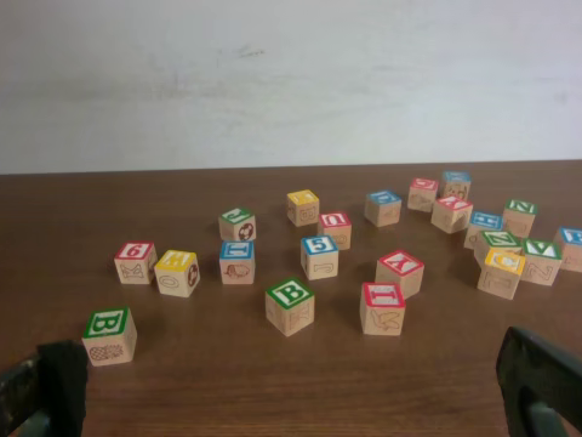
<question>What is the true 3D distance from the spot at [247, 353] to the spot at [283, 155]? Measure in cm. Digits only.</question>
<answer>36.9</answer>
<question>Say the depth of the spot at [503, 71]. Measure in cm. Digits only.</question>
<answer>55.9</answer>
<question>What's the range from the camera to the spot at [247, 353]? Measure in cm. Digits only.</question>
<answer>30.8</answer>
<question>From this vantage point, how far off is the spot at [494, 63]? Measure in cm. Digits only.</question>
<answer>55.4</answer>
